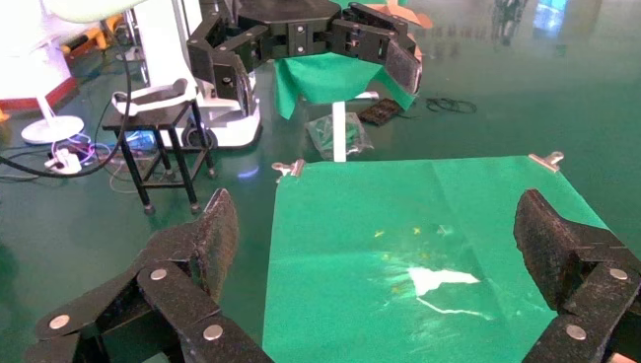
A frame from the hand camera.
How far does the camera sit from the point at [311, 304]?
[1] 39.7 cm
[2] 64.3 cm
[2] 64.3 cm

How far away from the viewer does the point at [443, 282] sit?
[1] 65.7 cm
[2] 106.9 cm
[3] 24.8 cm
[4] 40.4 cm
[1] 65.7 cm

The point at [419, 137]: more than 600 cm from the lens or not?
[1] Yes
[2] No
[2] No

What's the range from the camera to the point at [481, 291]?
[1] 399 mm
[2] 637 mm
[2] 637 mm

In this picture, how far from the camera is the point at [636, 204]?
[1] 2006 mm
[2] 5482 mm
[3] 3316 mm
[1] 2006 mm

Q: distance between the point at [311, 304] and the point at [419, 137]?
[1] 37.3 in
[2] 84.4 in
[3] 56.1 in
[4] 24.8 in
[2] 84.4 in

